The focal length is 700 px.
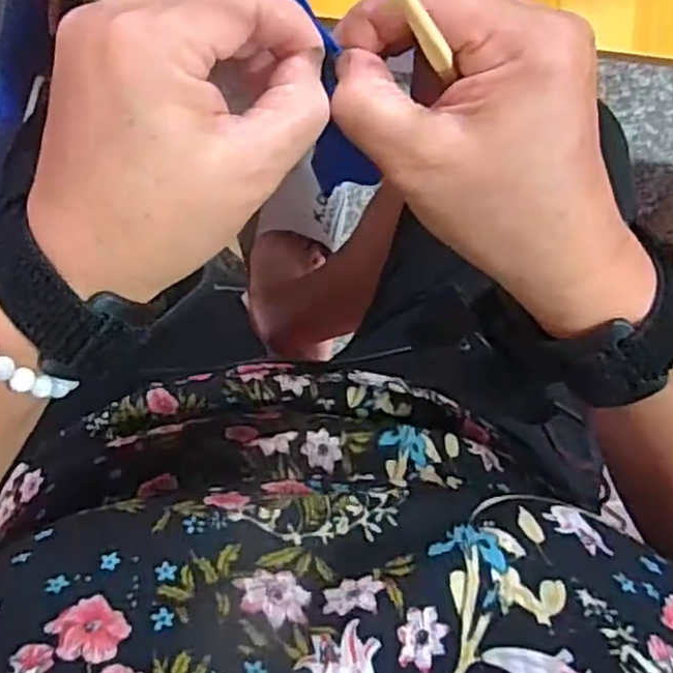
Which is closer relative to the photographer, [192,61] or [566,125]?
[192,61]

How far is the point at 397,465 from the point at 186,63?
0.20 meters

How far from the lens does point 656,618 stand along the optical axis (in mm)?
229

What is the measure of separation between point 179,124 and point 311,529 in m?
0.14

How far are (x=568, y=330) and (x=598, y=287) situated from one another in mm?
19

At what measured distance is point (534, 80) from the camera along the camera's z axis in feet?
0.69

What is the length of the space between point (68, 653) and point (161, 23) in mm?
174

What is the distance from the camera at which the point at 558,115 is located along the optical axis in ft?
0.70

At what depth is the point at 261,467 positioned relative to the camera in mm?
311

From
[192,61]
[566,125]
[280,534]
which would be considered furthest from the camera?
[280,534]

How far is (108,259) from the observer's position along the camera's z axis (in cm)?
21.1

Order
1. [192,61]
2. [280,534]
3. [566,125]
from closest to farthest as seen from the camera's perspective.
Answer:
[192,61] → [566,125] → [280,534]

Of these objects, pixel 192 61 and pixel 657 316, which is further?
pixel 657 316

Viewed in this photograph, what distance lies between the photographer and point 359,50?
232 millimetres

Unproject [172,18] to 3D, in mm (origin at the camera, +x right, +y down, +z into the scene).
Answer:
(-49, -95, 191)

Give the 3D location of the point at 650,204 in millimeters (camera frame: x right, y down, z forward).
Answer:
(402, -181, 914)

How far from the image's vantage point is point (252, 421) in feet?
1.15

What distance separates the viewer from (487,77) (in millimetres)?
213

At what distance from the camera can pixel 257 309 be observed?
0.75m

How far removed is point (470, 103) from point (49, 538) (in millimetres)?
194

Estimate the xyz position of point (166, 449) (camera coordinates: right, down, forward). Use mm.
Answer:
(-81, 49, 338)

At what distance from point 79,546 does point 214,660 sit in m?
0.06
